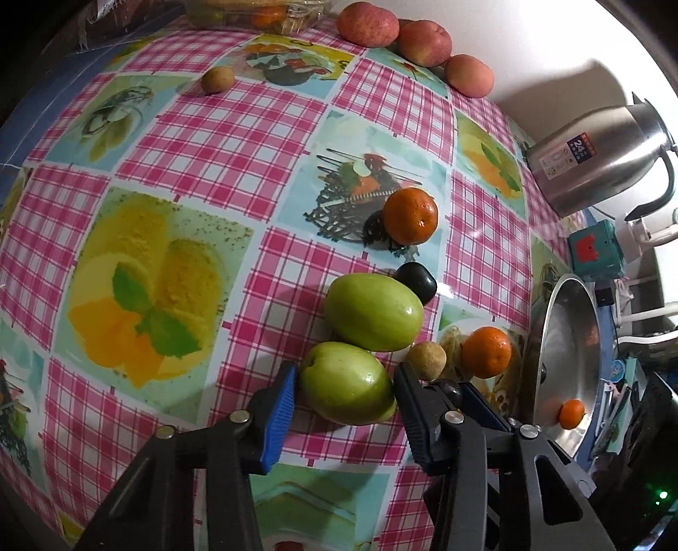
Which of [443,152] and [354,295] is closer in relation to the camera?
[354,295]

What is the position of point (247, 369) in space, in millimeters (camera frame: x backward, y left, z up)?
(-128, 51, -38)

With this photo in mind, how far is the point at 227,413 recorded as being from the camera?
120mm

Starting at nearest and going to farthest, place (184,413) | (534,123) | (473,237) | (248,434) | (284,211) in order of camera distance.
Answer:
1. (248,434)
2. (184,413)
3. (284,211)
4. (473,237)
5. (534,123)

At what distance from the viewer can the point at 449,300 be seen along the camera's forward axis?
0.179m

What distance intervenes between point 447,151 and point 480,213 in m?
0.068

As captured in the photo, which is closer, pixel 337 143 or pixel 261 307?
pixel 261 307

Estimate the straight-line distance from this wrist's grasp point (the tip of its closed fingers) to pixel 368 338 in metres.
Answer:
0.022

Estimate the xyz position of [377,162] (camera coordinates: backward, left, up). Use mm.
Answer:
(-178, -26, 103)

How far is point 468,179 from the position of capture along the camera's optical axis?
0.211 metres

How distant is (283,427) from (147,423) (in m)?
0.090

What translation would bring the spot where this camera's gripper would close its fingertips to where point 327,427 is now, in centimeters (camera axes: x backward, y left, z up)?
(-0.6, 0.9, -3.9)

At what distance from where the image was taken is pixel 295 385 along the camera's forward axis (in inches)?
4.61

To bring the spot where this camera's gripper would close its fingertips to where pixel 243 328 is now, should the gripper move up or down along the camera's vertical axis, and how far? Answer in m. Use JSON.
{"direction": "up", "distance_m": 0.019}

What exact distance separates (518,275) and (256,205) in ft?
0.783

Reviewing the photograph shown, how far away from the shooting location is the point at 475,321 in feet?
0.606

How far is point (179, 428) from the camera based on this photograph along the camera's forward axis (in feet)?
0.355

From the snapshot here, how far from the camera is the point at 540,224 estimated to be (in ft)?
0.823

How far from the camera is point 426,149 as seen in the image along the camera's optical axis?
198mm

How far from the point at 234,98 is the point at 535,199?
36.2 centimetres

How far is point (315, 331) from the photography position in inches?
5.67

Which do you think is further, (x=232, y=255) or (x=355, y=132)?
(x=355, y=132)

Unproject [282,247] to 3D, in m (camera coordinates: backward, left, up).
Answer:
(-0.145, 0.035, 0.029)

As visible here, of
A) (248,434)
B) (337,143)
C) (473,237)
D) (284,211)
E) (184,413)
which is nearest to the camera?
(248,434)

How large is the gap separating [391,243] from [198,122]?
0.559 feet

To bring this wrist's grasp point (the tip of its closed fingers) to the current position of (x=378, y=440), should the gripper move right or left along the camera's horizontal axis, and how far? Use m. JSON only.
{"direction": "right", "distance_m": 0.022}

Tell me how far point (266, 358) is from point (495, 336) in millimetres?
146
